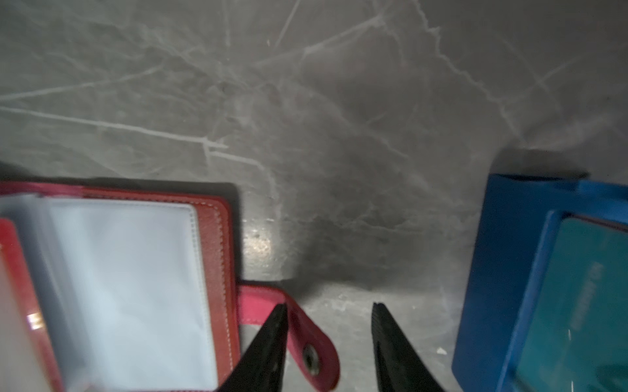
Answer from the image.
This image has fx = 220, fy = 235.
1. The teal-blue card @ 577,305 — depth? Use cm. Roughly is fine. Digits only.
8
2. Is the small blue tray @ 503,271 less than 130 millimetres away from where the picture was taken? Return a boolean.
true
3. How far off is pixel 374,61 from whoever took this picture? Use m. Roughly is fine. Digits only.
0.08
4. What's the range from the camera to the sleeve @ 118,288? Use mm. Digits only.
90
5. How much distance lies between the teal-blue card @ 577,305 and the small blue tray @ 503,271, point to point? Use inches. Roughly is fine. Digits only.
1
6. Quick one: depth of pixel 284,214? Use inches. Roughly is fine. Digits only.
4
